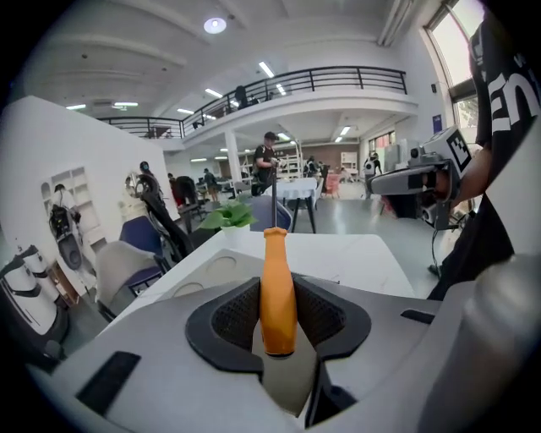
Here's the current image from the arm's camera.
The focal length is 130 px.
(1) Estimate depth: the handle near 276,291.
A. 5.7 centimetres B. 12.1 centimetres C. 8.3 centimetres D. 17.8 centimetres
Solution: C
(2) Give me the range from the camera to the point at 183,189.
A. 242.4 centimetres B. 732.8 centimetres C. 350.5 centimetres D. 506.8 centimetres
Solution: A
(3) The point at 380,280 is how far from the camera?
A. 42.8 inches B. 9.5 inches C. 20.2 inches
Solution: B
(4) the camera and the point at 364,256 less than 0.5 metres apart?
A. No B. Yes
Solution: B
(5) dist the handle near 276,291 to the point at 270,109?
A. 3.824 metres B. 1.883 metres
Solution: A
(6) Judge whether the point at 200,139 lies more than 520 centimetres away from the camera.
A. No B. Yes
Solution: A
